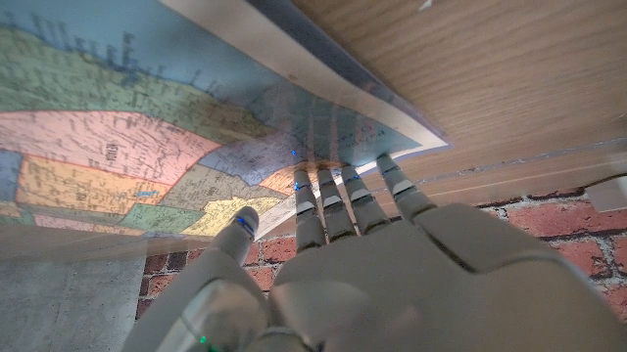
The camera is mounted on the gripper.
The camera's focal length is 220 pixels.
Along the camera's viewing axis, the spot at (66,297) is 668 mm out.
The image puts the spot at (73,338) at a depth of 668 mm.
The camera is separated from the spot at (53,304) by 644 mm.
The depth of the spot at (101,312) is 735 mm.
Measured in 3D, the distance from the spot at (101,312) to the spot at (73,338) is 79 mm.
